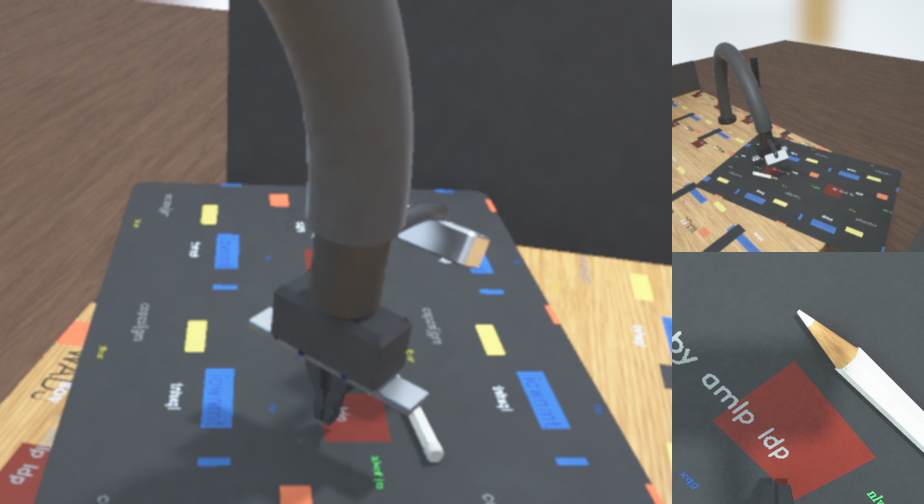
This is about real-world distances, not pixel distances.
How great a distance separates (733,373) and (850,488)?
74mm

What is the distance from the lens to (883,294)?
94 mm

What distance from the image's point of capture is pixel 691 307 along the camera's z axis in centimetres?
9.7

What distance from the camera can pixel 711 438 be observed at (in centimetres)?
12.1

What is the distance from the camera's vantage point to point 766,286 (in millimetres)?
94

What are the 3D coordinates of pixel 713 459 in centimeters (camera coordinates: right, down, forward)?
(-3.8, 3.7, 12.6)

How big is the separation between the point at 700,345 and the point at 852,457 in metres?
0.077

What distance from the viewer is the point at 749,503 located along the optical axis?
137mm

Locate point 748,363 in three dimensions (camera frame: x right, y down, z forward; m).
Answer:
(-0.019, -0.006, 0.106)

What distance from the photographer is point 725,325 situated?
10.0cm

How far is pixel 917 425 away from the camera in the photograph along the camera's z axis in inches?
4.04

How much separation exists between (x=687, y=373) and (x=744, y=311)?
3.4 cm

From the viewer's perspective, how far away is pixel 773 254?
0.090 m

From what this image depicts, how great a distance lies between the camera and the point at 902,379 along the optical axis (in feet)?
0.350

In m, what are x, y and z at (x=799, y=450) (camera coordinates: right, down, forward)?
(0.000, 0.031, 0.122)
